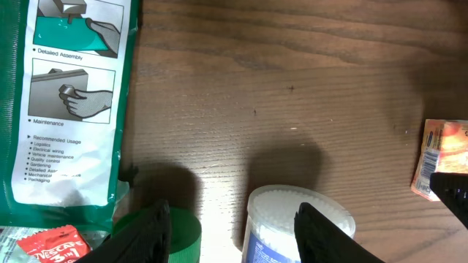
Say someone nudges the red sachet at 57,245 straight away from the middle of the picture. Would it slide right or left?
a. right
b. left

b.

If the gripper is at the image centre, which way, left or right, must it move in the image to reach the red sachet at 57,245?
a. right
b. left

b.

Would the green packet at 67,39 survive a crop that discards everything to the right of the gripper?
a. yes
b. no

a.

